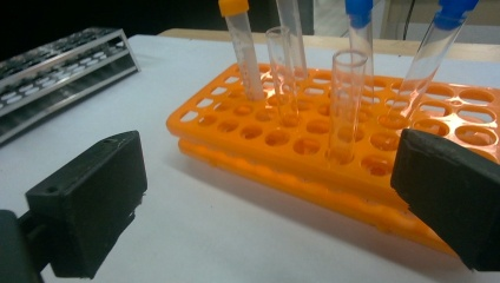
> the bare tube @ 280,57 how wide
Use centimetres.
1.5 cm
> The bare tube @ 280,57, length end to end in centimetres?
7.1 cm
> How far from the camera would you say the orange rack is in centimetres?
19.6 cm
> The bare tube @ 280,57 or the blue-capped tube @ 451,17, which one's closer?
the blue-capped tube
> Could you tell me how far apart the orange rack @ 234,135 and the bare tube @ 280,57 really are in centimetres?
6.5 cm
